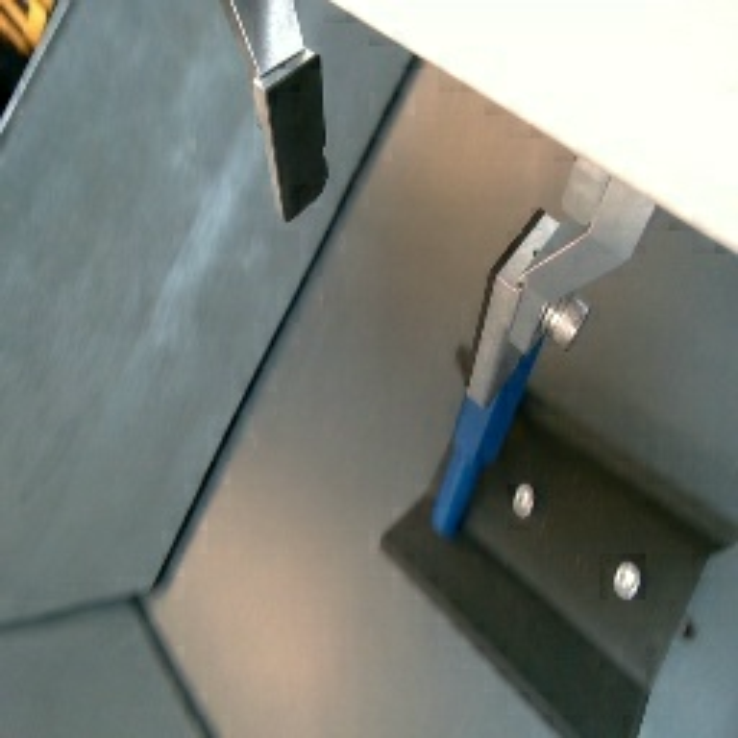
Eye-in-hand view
Query: Of the spot at (520, 439) and the spot at (209, 350), which has the smaller depth?
Result: the spot at (520, 439)
Query: So how far away from us is the spot at (272, 85) in this picture?
Result: roughly 0.134m
Query: Tell me how far into the scene the spot at (211, 315) sits, measured from the camera.
Result: roughly 0.325m
Query: Of the spot at (330, 557) and the spot at (347, 292), which sits deeper in the scene?
Result: the spot at (347, 292)
Query: How far is the spot at (681, 624) from where the picture was taken?
Result: roughly 0.197m
Query: Determine the distance from the spot at (330, 557) to the spot at (681, 624).
Result: roughly 0.180m
